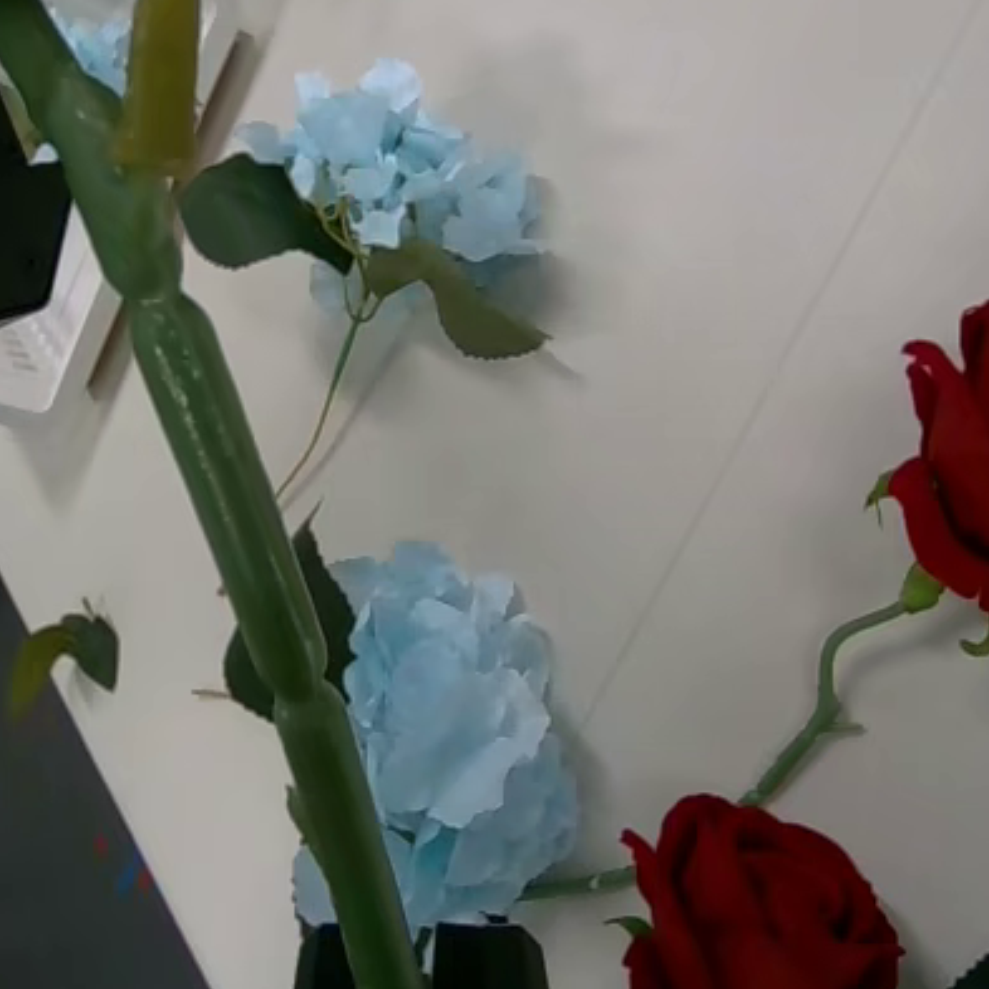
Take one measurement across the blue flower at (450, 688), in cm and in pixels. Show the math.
Physical size ≈ 14.7 cm
Opposite edges: (423, 545), (493, 911)
Size in pixels = sqrt((493 - 423)^2 + (911 - 545)^2) = 373 px
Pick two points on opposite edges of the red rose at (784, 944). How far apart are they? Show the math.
Physical size ≈ 7.2 cm
Opposite edges: (632, 944), (897, 944)
Size in pixels = 897 - 632 = 265 px
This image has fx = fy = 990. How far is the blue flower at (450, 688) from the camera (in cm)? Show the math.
Depth = focal length * physical size / size in pixels = 990 * 14.7 / 373 = 39.0 cm
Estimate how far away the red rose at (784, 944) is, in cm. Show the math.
Depth = focal length * physical size / size in pixels = 990 * 7.2 / 265 = 26.9 cm
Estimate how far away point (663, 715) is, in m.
0.371
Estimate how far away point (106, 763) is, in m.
0.671
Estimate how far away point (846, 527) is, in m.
0.334
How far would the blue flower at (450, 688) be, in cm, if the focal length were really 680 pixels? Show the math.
Depth = focal length * physical size / size in pixels = 680 * 14.7 / 373 = 26.8 cm
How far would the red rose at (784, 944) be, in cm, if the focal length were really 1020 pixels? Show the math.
Depth = focal length * physical size / size in pixels = 1020 * 7.2 / 265 = 27.7 cm
